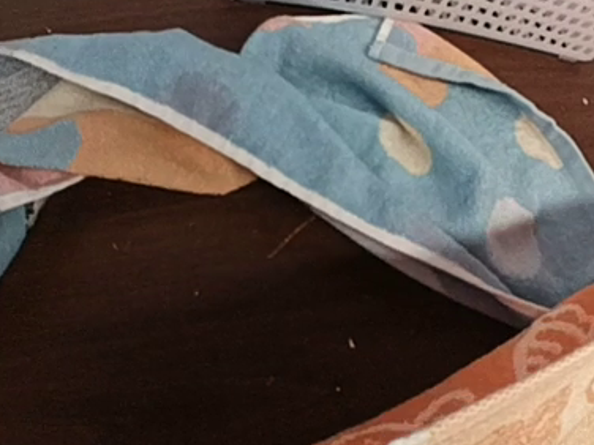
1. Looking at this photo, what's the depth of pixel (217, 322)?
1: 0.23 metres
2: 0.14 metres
1
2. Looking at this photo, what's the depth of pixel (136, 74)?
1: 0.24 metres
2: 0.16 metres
1
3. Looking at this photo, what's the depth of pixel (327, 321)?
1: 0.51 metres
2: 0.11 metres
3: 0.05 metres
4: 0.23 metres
4
